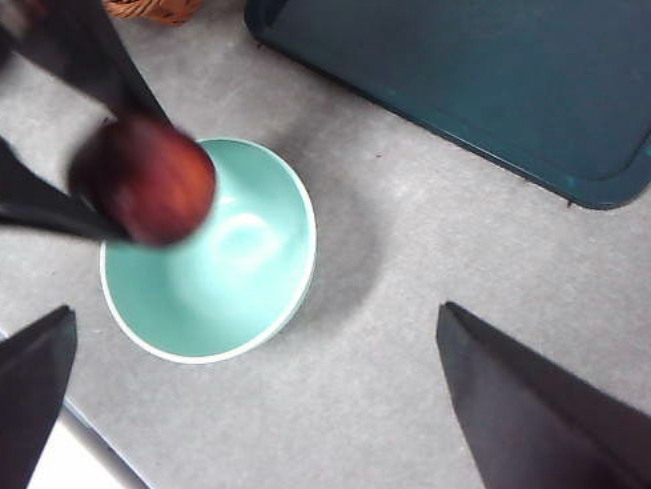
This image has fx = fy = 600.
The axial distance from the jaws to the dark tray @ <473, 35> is 10.4 inches.
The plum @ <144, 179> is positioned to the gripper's left.
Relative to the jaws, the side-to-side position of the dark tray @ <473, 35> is 5.1 inches to the right.
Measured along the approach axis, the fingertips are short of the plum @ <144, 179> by 4.1 inches.
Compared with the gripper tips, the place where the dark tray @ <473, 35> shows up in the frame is higher.
